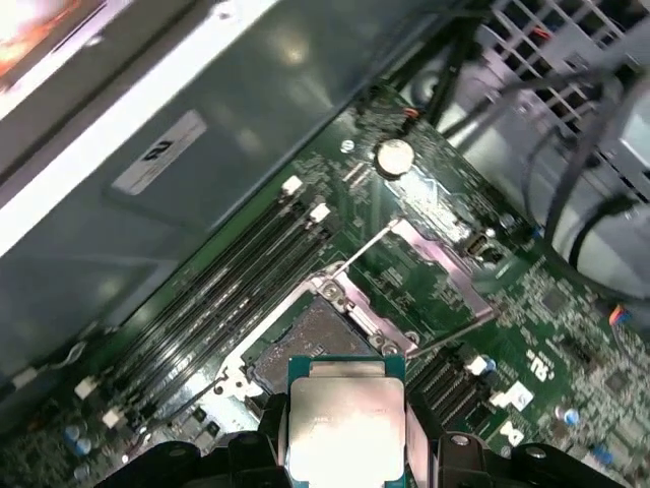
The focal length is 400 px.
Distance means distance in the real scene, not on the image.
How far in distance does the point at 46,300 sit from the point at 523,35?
0.26 m

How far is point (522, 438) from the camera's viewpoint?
226 millimetres

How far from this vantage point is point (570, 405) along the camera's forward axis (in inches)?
8.94

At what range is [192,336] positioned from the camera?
21.9 centimetres

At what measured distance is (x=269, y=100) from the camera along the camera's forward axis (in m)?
0.14

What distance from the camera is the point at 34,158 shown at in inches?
2.92

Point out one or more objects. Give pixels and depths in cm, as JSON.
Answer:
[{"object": "open socket", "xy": [310, 347], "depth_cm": 22.1}, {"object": "cpu", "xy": [345, 417], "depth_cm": 14.9}]

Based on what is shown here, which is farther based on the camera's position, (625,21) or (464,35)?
(464,35)

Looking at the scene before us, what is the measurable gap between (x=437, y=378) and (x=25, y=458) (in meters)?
0.23

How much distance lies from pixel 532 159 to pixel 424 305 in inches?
4.58

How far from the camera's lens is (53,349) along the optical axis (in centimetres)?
17.7

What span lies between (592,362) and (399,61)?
0.21 meters

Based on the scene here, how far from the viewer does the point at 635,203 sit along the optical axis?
0.24 metres

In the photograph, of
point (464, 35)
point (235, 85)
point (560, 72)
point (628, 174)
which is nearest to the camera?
point (235, 85)

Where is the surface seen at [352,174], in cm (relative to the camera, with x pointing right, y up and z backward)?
(1.7, 4.3, -23.0)

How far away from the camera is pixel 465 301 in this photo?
0.23 m

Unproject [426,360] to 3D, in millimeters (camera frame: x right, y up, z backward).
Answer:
(57, -62, -225)

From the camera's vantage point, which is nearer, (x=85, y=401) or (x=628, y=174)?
(x=628, y=174)
